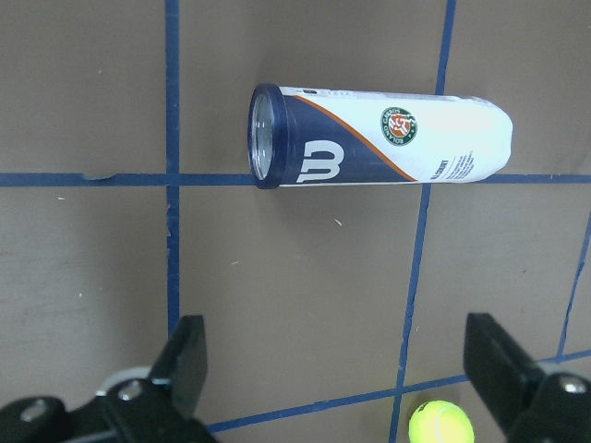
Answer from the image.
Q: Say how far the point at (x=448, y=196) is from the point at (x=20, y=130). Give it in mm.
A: about 375 millimetres
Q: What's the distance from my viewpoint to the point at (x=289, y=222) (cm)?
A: about 38.8 centimetres
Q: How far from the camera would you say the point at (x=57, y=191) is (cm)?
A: about 32.0 centimetres
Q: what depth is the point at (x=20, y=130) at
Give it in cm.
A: about 30.3 centimetres
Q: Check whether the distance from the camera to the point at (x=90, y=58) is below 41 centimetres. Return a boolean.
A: true
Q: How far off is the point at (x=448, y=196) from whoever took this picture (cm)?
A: about 44.0 centimetres
